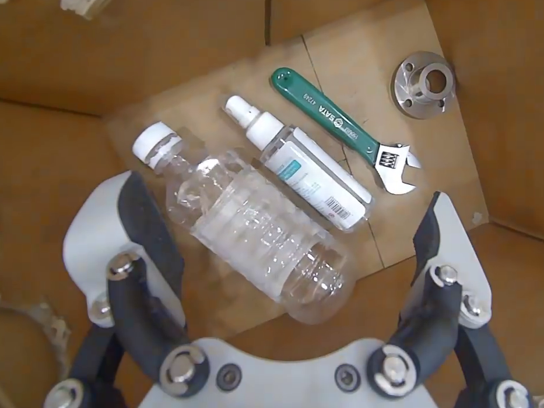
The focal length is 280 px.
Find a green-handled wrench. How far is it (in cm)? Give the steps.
Position in the image: (388, 159)
Edges: (286, 67), (402, 173)
Size in pixels = √((402 - 286)² + (173 - 67)²) = 157 px
Real size ≈ 13.8 cm
Depth = focal length × real size / size in pixels = 280 × 13.8 / 157 = 24.6 cm
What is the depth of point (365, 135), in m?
0.242
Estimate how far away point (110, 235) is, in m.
0.080
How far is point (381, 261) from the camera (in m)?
0.266
